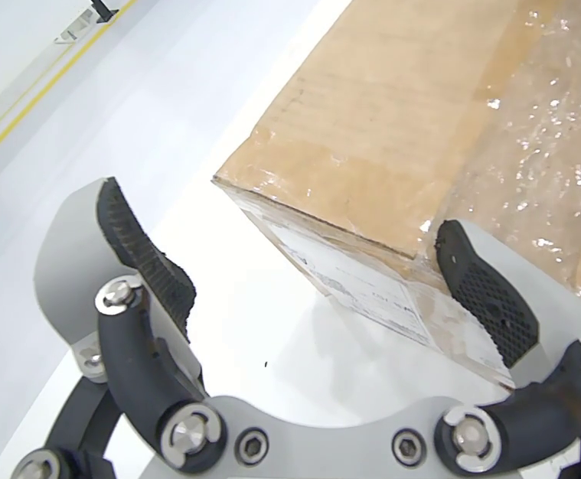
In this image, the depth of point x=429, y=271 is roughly 11.2 centimeters.
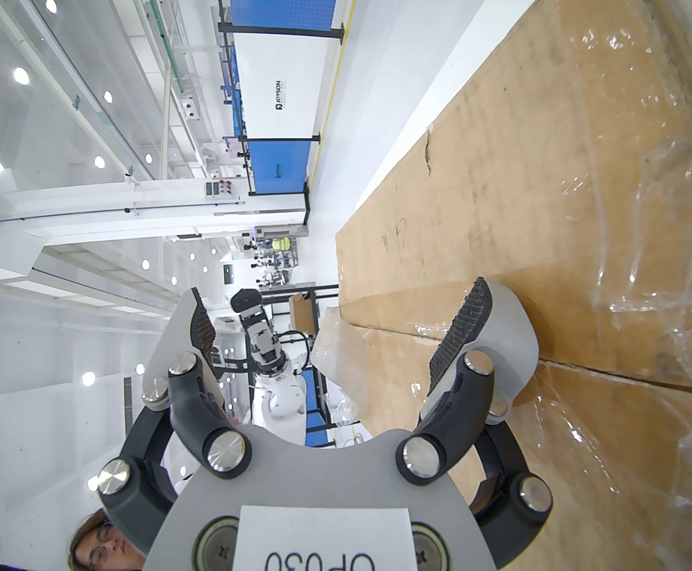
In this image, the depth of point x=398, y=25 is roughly 145.5 centimeters.
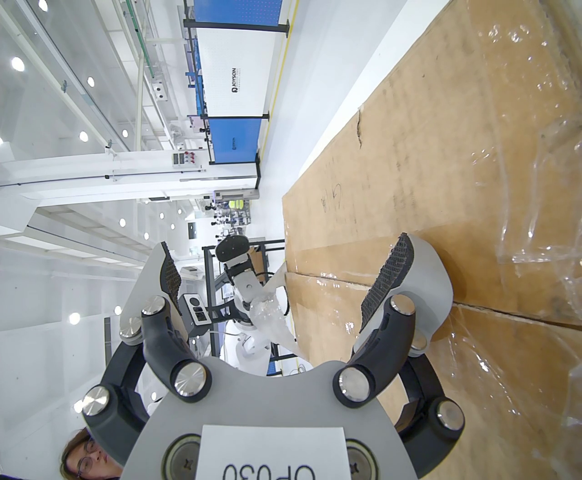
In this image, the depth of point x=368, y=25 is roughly 116.2 centimeters.
